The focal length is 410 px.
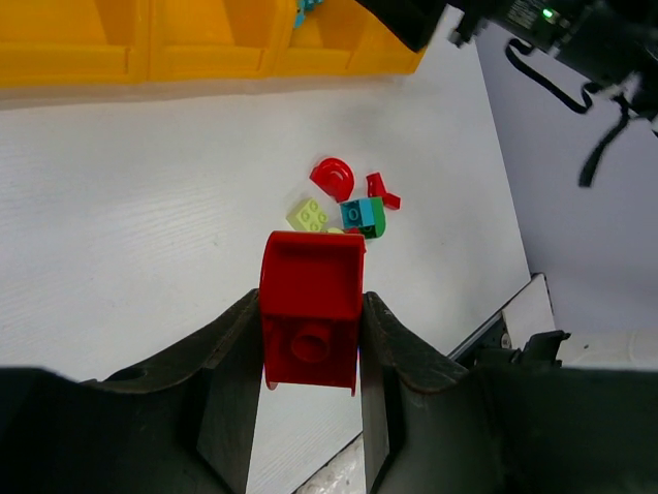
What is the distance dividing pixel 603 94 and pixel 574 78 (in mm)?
471

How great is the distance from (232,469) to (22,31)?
0.343 m

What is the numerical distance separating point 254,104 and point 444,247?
0.346 metres

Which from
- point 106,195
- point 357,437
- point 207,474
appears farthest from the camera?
point 357,437

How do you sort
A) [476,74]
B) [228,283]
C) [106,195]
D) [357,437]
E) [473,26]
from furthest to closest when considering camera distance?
[476,74] → [357,437] → [228,283] → [106,195] → [473,26]

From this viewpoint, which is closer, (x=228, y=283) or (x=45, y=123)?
(x=45, y=123)

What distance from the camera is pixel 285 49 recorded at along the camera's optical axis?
37.9 centimetres

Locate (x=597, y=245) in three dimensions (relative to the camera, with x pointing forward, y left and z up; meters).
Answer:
(0.730, -0.487, 0.003)

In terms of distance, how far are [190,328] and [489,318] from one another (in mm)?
504

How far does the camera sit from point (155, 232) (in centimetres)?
33.7

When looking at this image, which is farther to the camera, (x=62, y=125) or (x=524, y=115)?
(x=524, y=115)

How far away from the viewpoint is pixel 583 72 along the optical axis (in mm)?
285

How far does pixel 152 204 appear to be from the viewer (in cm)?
33.8

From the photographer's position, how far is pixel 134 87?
0.336 m

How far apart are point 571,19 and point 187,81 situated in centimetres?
30.6

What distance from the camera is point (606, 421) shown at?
3.1cm

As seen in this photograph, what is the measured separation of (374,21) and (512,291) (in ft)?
1.722

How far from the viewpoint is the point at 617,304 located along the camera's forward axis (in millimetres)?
738

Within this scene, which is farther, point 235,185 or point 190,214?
point 235,185

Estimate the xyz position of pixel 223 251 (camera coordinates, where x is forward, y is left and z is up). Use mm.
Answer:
(376, 98, -4)

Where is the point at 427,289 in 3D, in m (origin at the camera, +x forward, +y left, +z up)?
(0.568, -0.138, -0.060)

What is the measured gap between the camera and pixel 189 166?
0.362 m

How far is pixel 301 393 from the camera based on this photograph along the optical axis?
1.369ft
